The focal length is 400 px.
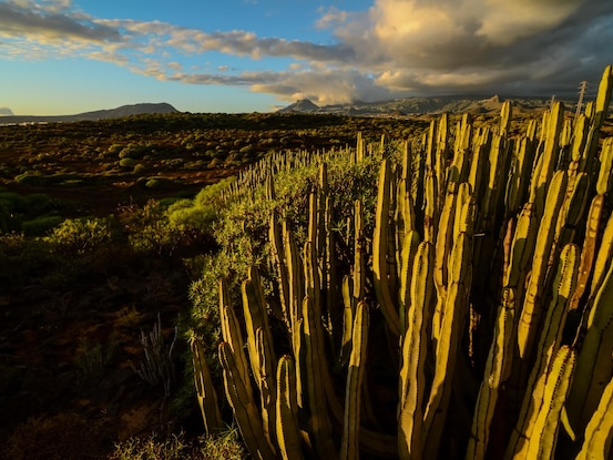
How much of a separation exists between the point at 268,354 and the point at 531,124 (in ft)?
11.4

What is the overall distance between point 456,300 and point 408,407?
0.64 metres

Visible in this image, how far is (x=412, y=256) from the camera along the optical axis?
2399mm

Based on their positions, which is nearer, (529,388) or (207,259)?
(529,388)

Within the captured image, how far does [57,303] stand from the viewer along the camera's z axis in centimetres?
606

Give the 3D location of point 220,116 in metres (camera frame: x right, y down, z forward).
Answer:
(-15.66, -20.47, 71.93)

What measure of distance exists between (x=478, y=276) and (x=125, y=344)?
4319 mm

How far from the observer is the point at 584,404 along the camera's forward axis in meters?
1.88

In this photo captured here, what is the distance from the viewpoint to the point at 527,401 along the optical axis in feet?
6.17

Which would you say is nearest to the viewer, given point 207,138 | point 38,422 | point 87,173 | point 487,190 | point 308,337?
point 308,337

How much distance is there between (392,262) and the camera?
320 centimetres

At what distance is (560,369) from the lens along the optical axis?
61.9 inches

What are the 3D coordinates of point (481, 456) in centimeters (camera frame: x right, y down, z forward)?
(91, 117, 207)

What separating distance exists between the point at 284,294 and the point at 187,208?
795 cm

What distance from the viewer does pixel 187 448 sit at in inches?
133

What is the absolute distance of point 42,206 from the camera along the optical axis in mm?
15954

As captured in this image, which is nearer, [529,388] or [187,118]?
[529,388]

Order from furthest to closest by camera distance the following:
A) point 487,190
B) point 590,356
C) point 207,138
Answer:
point 207,138, point 487,190, point 590,356

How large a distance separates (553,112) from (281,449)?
322 cm

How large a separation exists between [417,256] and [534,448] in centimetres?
97

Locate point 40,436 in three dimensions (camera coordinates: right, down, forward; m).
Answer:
(-2.44, 1.89, 3.64)

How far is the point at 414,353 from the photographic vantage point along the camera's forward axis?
208 cm

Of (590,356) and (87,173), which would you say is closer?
(590,356)
